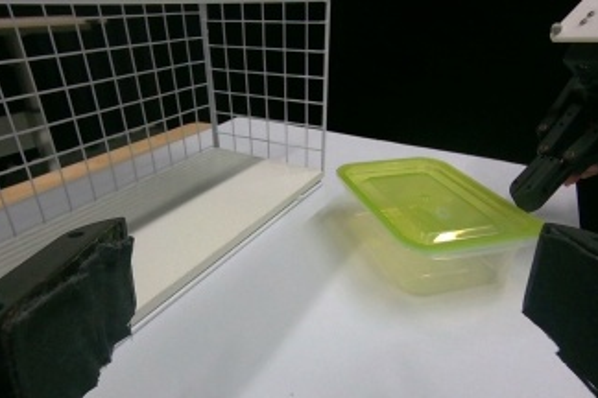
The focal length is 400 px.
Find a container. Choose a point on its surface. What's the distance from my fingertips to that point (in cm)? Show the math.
Where the fingertips would meet: at (327, 228), depth ≈ 11.2 cm
Container: at (445, 233), depth ≈ 27.0 cm
Forward = object depth - fingertip depth = 27.0 - 11.2 = 15.8 cm
Right of the fingertips ≈ 9.4 cm
Down from the fingertips ≈ 0.6 cm
Straight-line distance = √(forward² + right² + down²) = √(15.8² + 9.4² + 0.6²) = 18.4 cm
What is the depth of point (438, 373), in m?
0.23
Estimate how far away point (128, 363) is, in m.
0.23
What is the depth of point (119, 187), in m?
0.43
